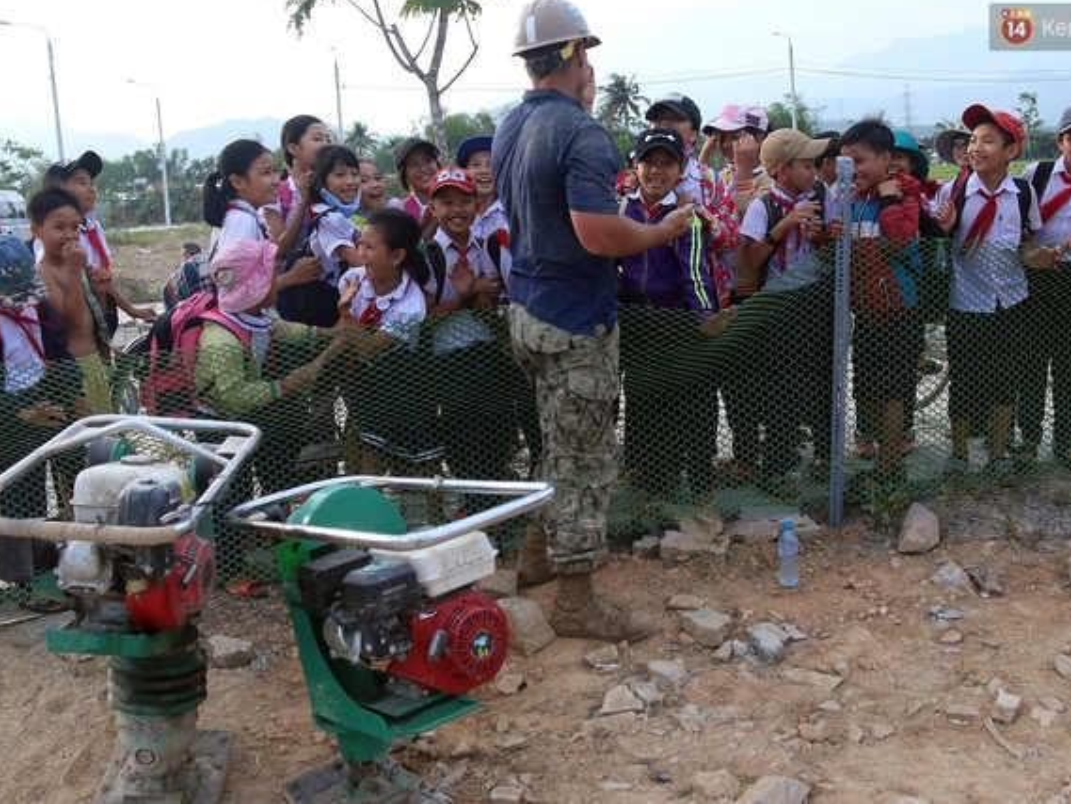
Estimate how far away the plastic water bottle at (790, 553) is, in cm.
431.2
